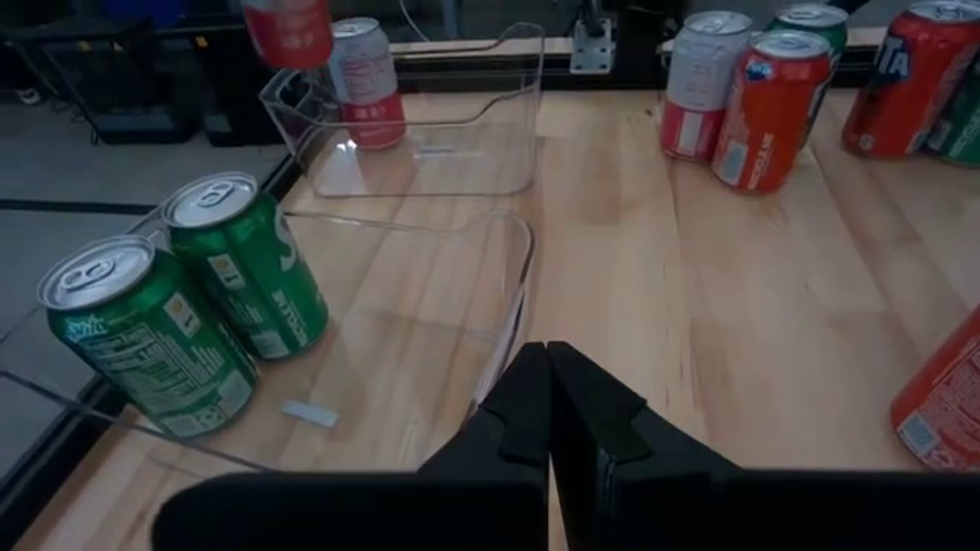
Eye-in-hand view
Q: Which of the green can at 133,320 or the red soda can at 927,51 could a straight wire from the camera reach only using the longer length?
A: The red soda can
Q: Would a person facing the camera see the green can at 133,320 to the left of the red soda can at 927,51?
A: No
Q: Placing cropped thumbnails of the red soda can at 927,51 and the green can at 133,320 side by side in their original left-to-right order, which would be at the right end, the red soda can at 927,51 or the green can at 133,320?
A: The red soda can
Q: Suppose you tipped the photo onto its side so its top edge faced right. Which of the green can at 133,320 or the red soda can at 927,51 would sit nearer the left edge?
A: The green can
Q: If the gripper always grabs whichever remaining object is closest to the camera, would it grab the red soda can at 927,51 later than the green can at 133,320?
A: Yes
